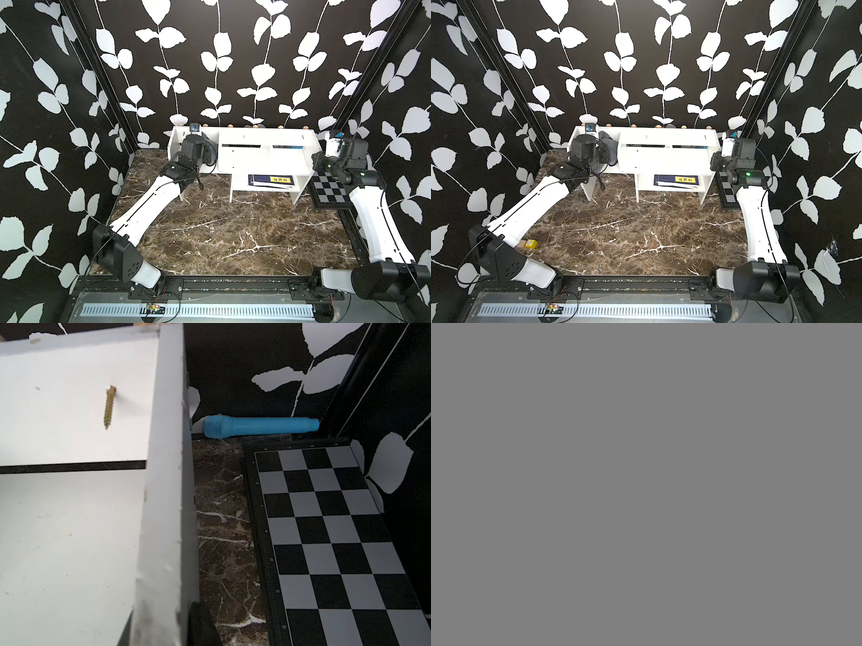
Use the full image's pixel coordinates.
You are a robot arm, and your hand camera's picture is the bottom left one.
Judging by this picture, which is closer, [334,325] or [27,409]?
[27,409]

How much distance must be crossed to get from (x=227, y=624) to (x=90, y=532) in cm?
27.7

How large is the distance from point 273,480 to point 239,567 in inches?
5.69

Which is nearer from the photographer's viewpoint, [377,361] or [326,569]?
[326,569]

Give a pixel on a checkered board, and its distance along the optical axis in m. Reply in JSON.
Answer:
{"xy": [331, 551], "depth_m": 0.396}

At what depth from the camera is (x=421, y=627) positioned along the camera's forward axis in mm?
360

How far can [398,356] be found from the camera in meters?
0.40

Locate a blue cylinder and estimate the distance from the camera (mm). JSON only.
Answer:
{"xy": [260, 426], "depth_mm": 524}

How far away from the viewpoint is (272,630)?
1.173ft

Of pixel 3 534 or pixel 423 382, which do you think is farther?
pixel 423 382

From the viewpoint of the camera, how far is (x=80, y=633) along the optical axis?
0.484ft

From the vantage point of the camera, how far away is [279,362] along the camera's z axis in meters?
0.43

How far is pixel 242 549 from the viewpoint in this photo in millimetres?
432

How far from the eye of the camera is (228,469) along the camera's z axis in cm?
50.2

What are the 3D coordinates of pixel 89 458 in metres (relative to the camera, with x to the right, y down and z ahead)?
(-0.092, -0.018, 0.166)

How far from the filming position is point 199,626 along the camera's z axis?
0.08 meters

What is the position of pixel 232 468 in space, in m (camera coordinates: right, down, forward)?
(0.029, -0.031, 0.503)

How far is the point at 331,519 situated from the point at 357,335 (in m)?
0.26

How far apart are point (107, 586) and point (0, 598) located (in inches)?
3.00
